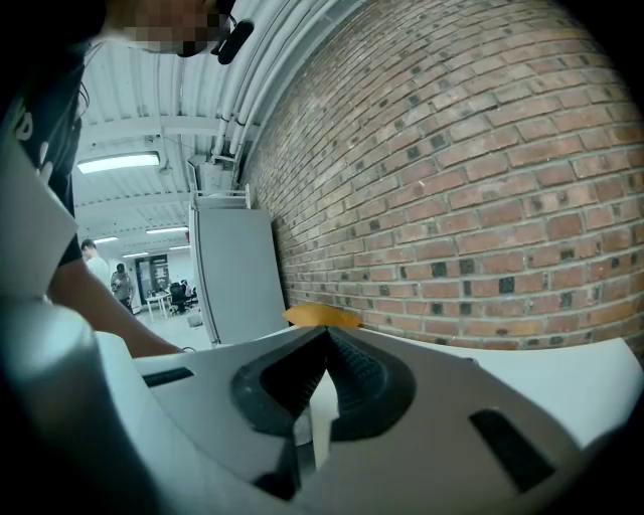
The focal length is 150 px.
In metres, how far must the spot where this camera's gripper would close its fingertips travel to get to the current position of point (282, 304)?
1.03

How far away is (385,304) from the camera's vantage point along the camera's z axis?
51.2cm

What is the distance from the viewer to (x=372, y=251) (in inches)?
20.84

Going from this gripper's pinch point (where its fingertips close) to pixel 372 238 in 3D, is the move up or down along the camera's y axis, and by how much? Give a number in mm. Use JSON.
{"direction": "up", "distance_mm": 110}

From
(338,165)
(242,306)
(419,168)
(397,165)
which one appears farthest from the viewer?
(242,306)

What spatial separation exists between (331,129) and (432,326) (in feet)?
2.88

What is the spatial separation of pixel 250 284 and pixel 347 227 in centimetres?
72.5

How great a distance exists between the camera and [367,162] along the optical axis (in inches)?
19.14

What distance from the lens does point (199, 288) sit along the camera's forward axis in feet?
2.41

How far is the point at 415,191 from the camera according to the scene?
38.6 cm

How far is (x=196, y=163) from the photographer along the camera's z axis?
1490 mm

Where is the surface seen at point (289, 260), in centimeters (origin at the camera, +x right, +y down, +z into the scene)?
(-25.5, 3.5, 104.9)

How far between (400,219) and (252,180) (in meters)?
1.79

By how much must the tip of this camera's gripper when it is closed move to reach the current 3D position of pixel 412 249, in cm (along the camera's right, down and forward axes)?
(26.7, -6.8, 31.4)

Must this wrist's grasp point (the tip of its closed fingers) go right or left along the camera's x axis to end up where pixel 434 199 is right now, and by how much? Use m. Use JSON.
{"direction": "right", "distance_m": 0.303}

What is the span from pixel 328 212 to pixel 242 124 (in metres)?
1.40

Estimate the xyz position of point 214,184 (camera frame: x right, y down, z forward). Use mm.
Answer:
(-1738, -1108, 1950)

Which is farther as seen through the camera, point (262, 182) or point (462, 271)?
point (262, 182)

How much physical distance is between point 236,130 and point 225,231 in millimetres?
1150

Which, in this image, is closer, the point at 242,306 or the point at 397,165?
the point at 397,165

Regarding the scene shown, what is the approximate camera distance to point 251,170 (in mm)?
1610

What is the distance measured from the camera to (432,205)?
0.36 m

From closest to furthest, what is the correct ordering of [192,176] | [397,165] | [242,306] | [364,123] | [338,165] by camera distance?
[397,165] < [364,123] < [338,165] < [242,306] < [192,176]

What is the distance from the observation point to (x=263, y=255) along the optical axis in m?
1.01

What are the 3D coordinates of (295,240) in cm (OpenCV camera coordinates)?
(-19.1, -8.9, 94.6)

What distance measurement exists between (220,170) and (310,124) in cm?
177.0

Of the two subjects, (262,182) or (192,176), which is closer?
(262,182)
